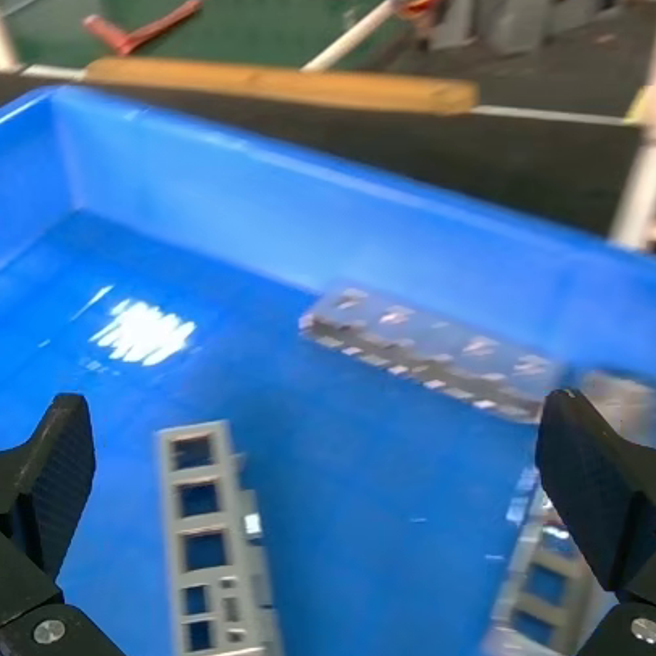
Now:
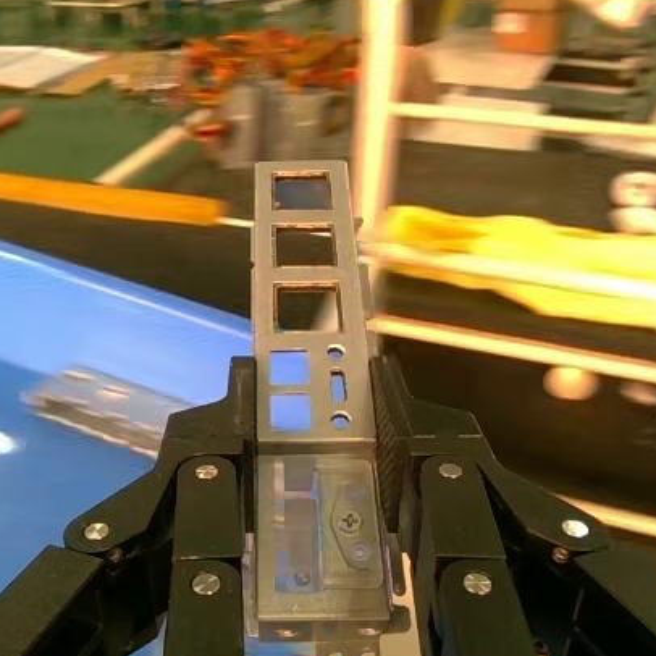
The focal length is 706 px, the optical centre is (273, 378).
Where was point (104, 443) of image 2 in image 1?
[386, 373]
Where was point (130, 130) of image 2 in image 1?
[310, 12]
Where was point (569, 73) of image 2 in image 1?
out of view
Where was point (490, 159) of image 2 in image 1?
out of view
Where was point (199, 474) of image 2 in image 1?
on the gripper
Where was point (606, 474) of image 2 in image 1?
out of view
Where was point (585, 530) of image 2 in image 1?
on the gripper
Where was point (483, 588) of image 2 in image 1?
on the gripper
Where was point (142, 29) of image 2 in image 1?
out of view
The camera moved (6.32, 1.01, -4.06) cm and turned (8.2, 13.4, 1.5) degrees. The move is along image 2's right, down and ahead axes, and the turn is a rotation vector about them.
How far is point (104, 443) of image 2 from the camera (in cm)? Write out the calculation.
In image 1: (386, 373)
Lens distortion: small
With the camera's turn undone = (386, 373) rotated by (-8.2, -13.4, -1.5) degrees = (221, 474)
Shift in x = 221 − 104 = 117 px
Pixels from centre = 221 − 273 = -52 px
Depth = (focal length × move right − pixels from centre × move ahead) / shift = (706 × 6.32 − (-52) × (-4.06)) / 117 = (4461.92 − 211.12) / 117 = 4250.8 / 117 = 36.3 cm
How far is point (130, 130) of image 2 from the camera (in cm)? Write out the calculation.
In image 1: (310, 12)
Lens distortion: small
With the camera's turn undone = (310, 12) rotated by (-8.2, -13.4, -1.5) degrees = (138, 129)
Shift in x = 138 − 130 = 8 px, too small to triangulate
Depth ≈ 412.4 cm
